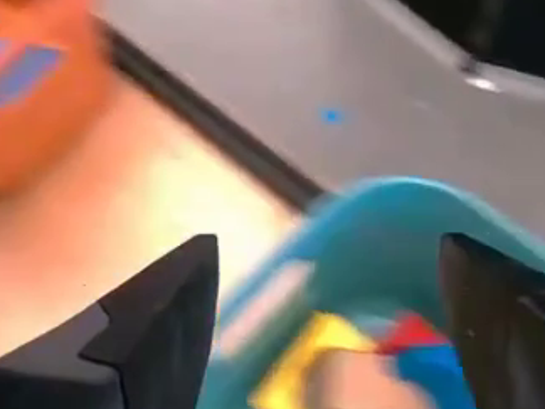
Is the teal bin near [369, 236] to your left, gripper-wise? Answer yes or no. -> No.
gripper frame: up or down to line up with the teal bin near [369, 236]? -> Down.
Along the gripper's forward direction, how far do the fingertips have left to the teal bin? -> 13.7 cm.
